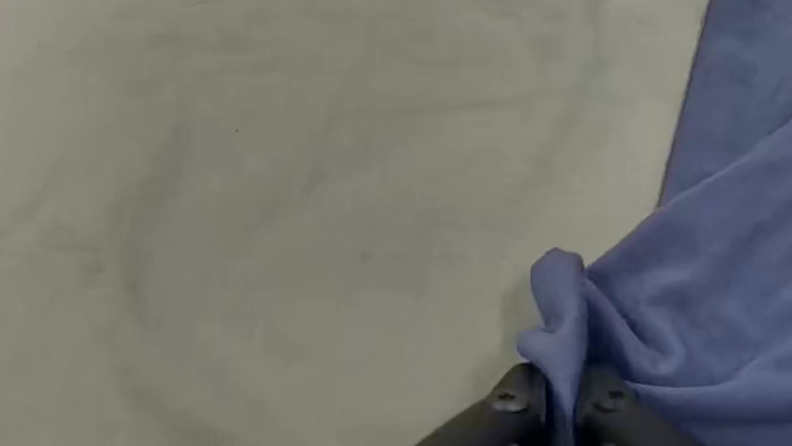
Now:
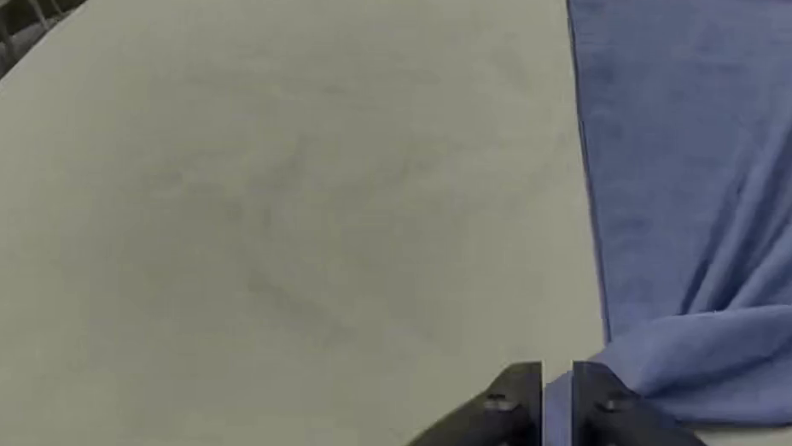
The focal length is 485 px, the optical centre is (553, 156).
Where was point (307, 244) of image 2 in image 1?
[194, 310]
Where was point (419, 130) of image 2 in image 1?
[349, 93]
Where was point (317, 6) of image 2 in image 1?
out of view
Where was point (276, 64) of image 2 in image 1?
[162, 20]
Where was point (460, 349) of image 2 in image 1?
out of view
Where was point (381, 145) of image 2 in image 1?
[294, 125]
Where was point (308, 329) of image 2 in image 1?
out of view
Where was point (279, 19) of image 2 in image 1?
out of view
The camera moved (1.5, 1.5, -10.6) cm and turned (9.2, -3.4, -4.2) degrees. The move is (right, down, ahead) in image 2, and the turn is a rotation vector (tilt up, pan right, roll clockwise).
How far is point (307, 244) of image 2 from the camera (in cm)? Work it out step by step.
Match in image 1: (194, 310)
Lens distortion: too large to triangulate
Depth by eye: about 22.7 cm
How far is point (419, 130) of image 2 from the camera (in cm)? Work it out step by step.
Match in image 1: (349, 93)
Lens distortion: too large to triangulate
Depth by eye: about 29.1 cm
